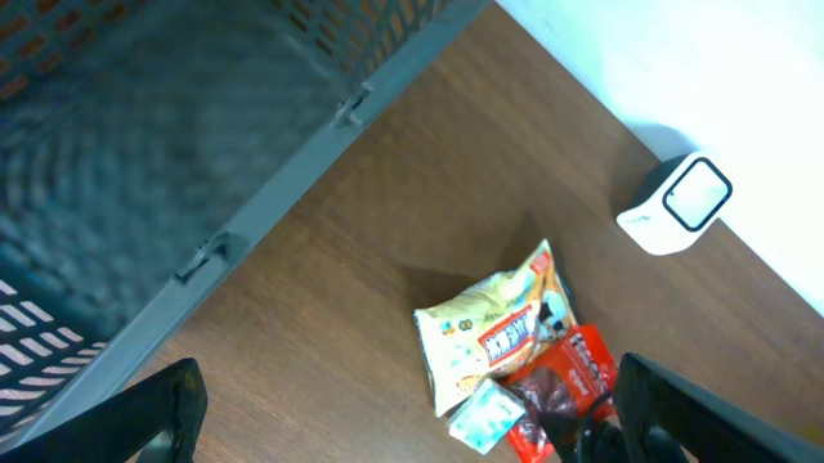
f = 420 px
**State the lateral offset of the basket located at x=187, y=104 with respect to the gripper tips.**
Left: 23.2 cm.

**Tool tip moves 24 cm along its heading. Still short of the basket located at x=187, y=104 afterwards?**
Yes.

